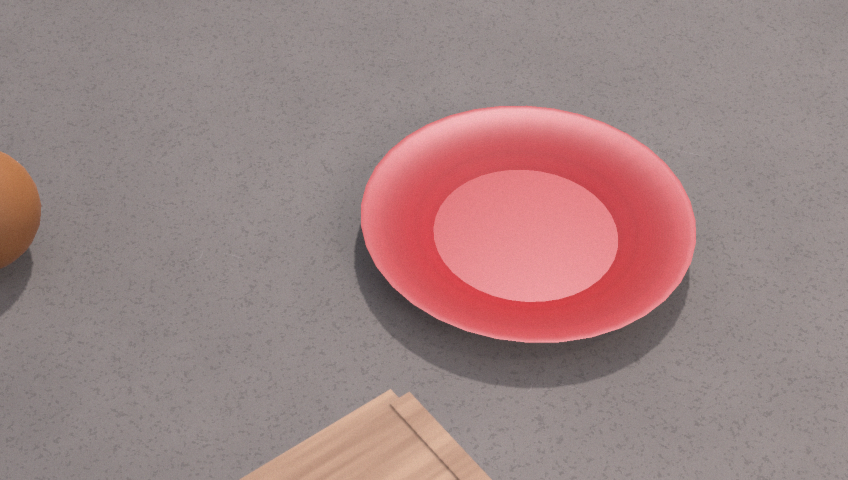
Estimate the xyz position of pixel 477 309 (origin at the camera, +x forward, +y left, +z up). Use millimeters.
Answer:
(532, -23, -30)

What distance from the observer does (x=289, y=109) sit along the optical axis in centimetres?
64.1

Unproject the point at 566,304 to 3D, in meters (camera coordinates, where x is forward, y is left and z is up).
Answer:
(0.541, -0.063, -0.028)

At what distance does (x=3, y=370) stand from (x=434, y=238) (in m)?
0.198

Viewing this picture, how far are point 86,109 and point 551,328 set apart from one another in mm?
278

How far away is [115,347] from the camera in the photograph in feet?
1.737

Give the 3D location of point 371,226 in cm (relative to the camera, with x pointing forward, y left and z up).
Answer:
(56.0, 2.4, 0.6)

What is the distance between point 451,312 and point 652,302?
0.087 metres

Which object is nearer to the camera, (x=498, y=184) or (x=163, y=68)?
(x=498, y=184)

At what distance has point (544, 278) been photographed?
1.824ft

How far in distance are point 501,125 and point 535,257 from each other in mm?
82

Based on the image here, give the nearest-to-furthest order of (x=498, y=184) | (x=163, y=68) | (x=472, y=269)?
1. (x=472, y=269)
2. (x=498, y=184)
3. (x=163, y=68)

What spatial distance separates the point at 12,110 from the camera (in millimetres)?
637

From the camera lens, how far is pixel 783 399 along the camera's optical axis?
0.516 m

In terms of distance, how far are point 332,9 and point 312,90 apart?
0.240 ft

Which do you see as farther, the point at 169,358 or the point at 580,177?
the point at 580,177

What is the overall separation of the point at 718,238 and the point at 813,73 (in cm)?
14.5

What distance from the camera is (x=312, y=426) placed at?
50.3 centimetres

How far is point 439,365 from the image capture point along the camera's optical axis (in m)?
0.525

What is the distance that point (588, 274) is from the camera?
1.831 ft

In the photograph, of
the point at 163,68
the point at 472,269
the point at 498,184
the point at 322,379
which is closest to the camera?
the point at 322,379

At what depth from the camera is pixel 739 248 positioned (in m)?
0.577
